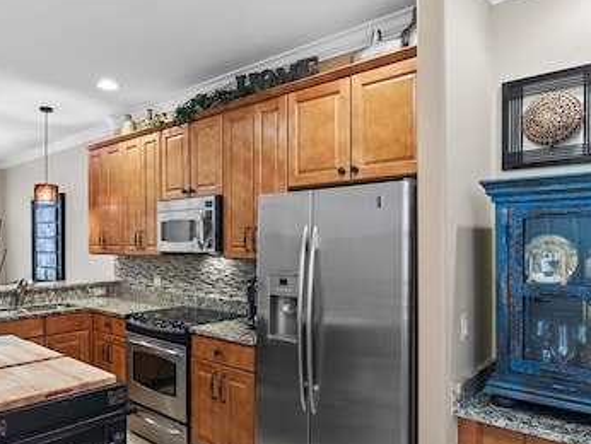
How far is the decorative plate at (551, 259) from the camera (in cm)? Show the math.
Edge pixels: (524, 258), (578, 258)
Actual size ≈ 23.0 cm
Apparent size = 578 − 524 = 54 px
Focal length ≈ 470 px
Depth = focal length × actual size ÷ apparent size = 470 × 23.0 ÷ 54 = 200.2 cm
